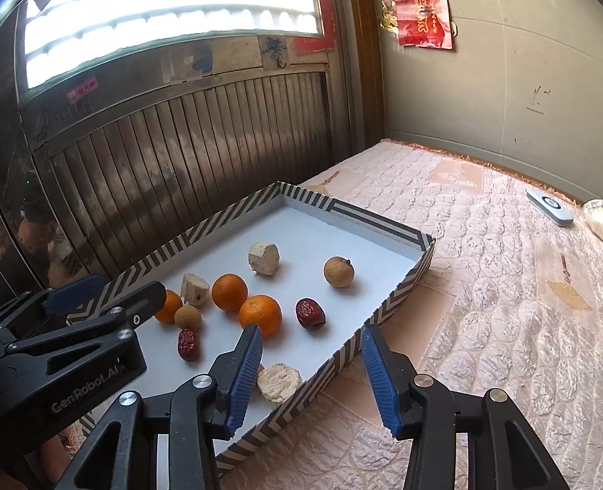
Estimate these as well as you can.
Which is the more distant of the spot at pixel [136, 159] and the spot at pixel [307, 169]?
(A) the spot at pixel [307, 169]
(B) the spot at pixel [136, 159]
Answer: (A)
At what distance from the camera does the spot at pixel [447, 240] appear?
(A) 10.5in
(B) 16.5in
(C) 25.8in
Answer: (A)
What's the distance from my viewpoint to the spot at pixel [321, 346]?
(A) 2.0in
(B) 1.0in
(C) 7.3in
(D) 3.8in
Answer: (C)
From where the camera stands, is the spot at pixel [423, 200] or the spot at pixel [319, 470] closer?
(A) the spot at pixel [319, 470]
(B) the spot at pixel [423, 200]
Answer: (A)
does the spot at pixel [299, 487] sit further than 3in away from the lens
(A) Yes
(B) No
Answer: (A)
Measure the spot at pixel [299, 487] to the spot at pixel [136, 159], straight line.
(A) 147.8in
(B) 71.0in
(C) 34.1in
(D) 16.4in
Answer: (D)
